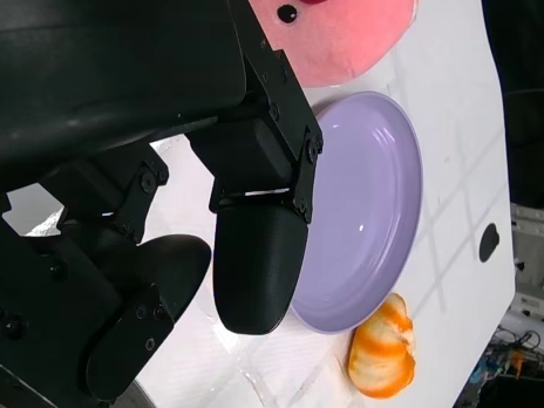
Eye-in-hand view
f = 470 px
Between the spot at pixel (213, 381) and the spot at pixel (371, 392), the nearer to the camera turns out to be the spot at pixel (213, 381).
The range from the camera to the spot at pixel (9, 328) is 8.1 cm.
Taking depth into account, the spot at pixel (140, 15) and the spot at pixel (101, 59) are 1.1 cm apart.
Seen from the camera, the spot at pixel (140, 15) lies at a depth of 6.9 cm.
